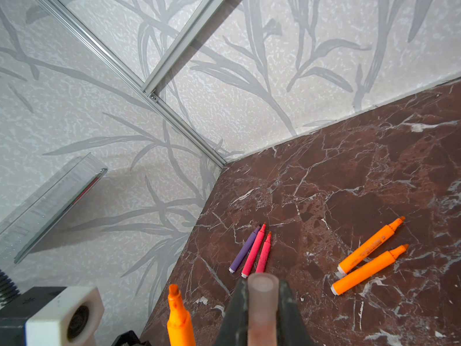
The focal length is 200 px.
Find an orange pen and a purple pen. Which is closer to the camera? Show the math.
Orange pen: pixel (386, 259), depth ≈ 27.6 cm
Purple pen: pixel (235, 265), depth ≈ 45.6 cm
Comparison: 27.6 < 45.6
Closer to the camera: orange pen
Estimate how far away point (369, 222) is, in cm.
32.9
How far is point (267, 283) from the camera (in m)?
0.087
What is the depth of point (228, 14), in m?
0.465
